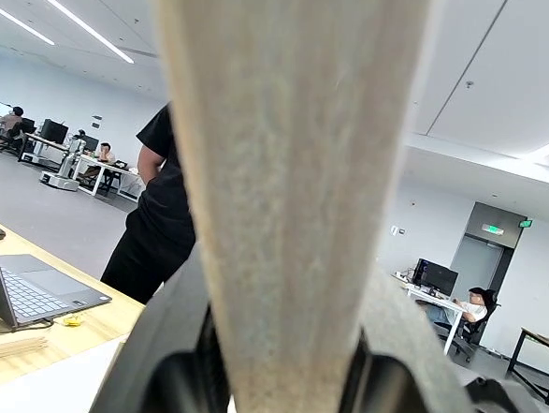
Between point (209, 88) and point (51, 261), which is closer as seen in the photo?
point (209, 88)

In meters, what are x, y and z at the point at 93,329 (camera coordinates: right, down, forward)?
(-0.426, 0.291, 0.671)

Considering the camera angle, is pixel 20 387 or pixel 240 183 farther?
pixel 20 387

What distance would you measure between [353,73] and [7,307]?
0.79 m

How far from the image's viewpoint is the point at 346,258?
0.05m

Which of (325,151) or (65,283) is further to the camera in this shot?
(65,283)

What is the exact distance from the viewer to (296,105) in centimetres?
4.3

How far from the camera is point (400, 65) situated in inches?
1.58

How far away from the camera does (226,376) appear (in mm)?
64

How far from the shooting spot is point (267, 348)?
0.06 m

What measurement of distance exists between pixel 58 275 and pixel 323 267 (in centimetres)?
105.5

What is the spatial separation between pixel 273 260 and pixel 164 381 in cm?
3.2

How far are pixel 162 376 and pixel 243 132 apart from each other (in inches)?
1.91

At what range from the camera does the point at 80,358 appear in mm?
566

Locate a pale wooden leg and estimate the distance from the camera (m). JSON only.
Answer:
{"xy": [285, 176], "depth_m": 0.045}

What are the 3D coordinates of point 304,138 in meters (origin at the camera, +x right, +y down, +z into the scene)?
(0.005, -0.010, 0.043)

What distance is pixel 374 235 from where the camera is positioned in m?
0.05

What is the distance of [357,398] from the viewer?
61mm
